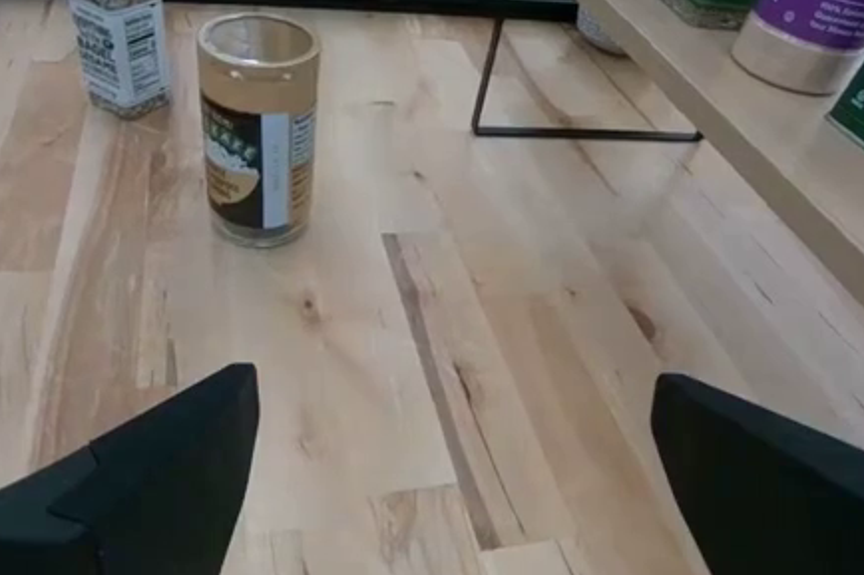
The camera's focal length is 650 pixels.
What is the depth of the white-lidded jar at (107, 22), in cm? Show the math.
True span ≈ 5.4 cm
Opposite edges: (74, 26), (163, 16)
Apparent span = √((163 − 74)² + (26 − 16)²) = 90 px
Distance = focal length × true span ÷ apparent span = 650 × 5.4 ÷ 90 = 39.0 cm
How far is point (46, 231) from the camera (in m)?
0.353
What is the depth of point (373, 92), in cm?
51.5
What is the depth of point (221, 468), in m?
0.089
